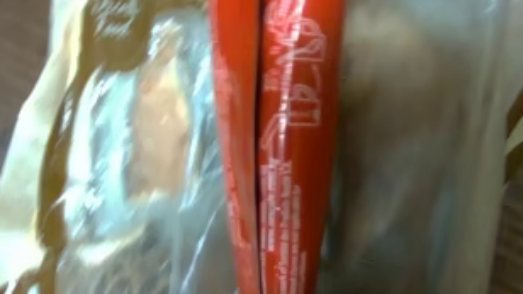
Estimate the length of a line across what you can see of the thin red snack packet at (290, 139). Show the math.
Actual size ≈ 1.2 cm
Opposite edges: (258, 137), (333, 143)
Size in pixels = √((333 − 258)² + (143 − 137)²) = 75 px
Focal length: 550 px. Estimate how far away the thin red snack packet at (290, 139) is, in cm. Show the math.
Distance = focal length × actual size / size in pixels = 550 × 1.2 / 75 = 8.8 cm
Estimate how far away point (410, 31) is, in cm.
11.0
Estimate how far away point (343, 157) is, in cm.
11.4
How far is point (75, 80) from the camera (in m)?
0.130
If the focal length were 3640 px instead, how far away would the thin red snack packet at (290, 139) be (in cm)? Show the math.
Distance = focal length × actual size / size in pixels = 3640 × 1.2 / 75 = 58.2 cm
